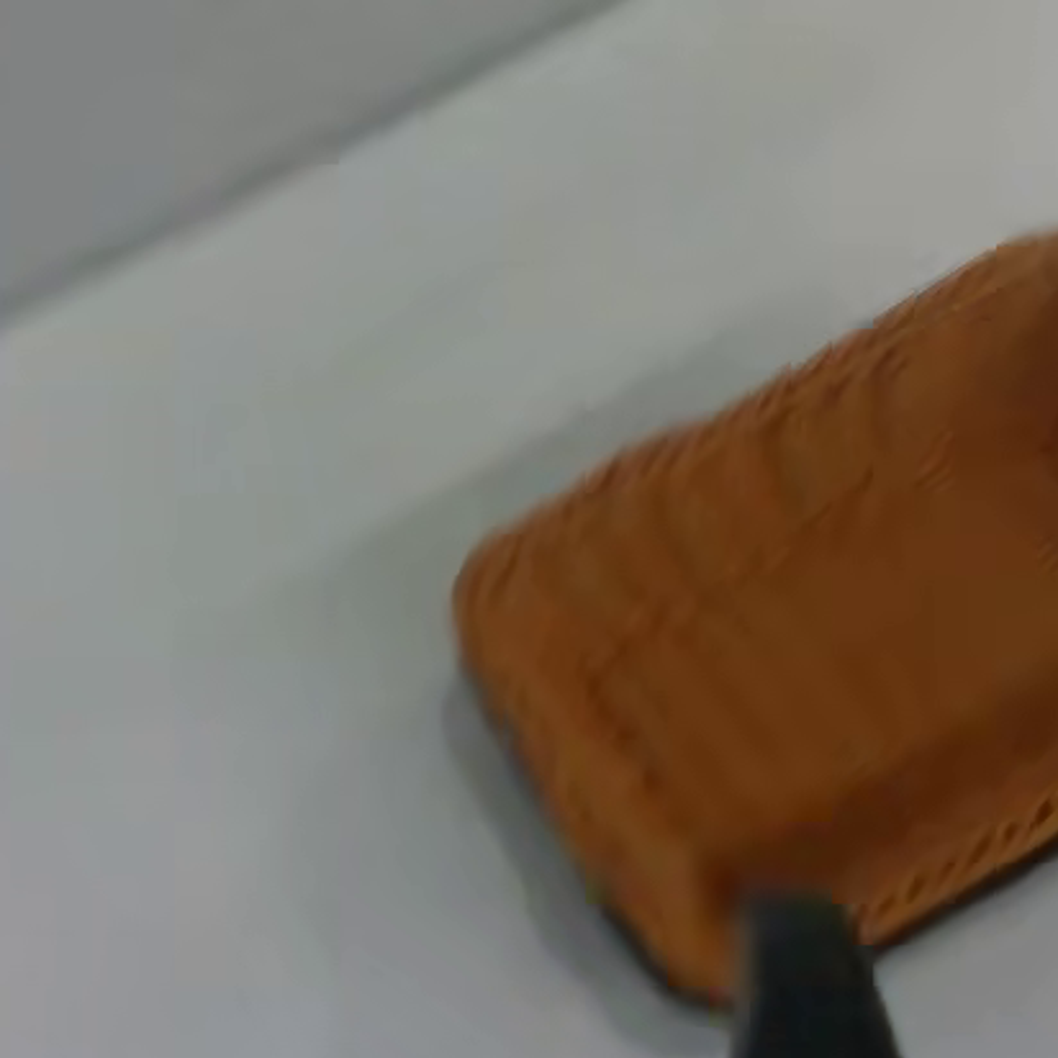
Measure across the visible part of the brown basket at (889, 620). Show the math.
Physical size: about 22.0 cm
Edge pixels: (787, 370), (1055, 835)
Apparent size = sqrt((1055 - 787)^2 + (835 - 370)^2) = 537 px
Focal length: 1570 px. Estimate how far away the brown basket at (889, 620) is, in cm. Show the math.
Depth = focal length * physical size / apparent size = 1570 * 22.0 / 537 = 64.3 cm
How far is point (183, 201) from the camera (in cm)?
80.3
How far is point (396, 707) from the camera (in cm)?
70.8
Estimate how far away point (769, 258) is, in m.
0.810
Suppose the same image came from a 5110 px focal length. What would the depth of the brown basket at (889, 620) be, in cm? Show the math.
Depth = focal length * physical size / apparent size = 5110 * 22.0 / 537 = 209.3 cm
